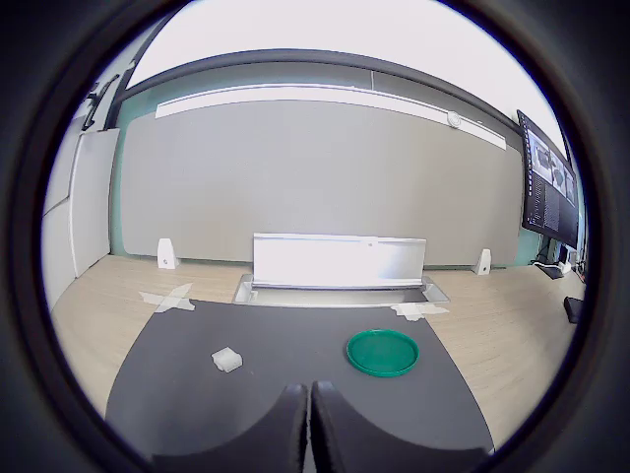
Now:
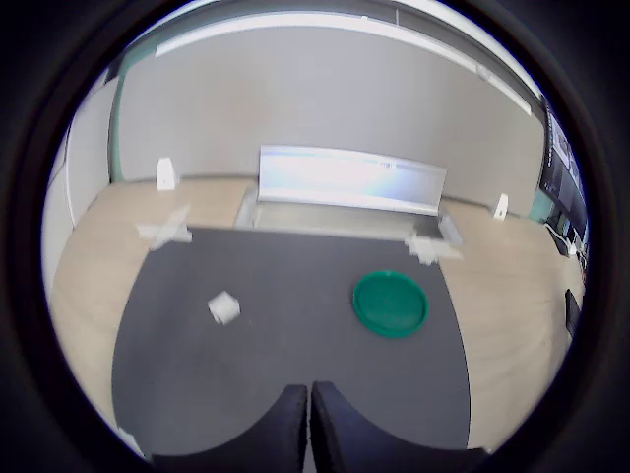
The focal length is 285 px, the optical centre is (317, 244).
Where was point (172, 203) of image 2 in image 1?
[173, 280]
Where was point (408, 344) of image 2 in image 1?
[404, 380]
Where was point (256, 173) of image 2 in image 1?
[250, 260]
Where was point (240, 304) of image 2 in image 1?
[242, 357]
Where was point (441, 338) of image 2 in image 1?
[436, 372]
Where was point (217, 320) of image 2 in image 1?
[220, 368]
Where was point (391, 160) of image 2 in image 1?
[373, 239]
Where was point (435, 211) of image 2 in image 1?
[419, 282]
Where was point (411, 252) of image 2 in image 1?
[398, 313]
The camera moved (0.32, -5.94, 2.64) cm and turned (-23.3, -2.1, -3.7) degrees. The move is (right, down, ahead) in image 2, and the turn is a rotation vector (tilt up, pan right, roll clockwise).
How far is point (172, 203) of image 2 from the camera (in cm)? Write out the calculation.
Same point in image 1: (173, 280)
Lens distortion: too large to triangulate
Estimated depth: about 39.5 cm
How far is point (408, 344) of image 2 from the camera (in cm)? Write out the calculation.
Same point in image 1: (404, 380)
Lens distortion: too large to triangulate
Estimated depth: about 25.1 cm
